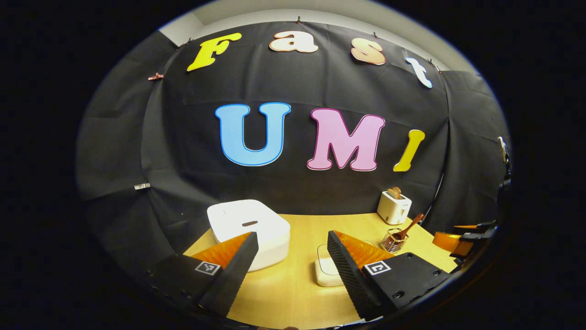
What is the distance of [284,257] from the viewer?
16.30 inches

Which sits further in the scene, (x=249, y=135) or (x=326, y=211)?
(x=326, y=211)

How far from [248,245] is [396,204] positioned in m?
0.773

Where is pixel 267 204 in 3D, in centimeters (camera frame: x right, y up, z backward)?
(-13.3, -21.3, -75.4)

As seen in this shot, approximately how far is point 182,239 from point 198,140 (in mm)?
694

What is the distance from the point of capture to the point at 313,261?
0.437m

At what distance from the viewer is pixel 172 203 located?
24.39 inches

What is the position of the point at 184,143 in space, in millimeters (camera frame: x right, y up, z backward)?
(-555, 148, -599)

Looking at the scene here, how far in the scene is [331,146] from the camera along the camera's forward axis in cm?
61.4

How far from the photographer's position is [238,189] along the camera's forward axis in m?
0.710

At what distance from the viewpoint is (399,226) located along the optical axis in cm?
60.4

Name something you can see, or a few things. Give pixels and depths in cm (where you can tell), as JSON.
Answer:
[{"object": "wire chopstick holder", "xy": [393, 241]}, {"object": "white rice cooker", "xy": [273, 239], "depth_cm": 34.9}, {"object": "white toaster", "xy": [393, 207], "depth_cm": 62.2}]

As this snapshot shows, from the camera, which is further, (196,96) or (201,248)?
(196,96)

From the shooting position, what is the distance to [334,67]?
0.486 metres

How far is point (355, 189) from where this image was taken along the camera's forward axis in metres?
0.716

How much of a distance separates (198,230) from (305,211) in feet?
2.293

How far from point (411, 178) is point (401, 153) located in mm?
194
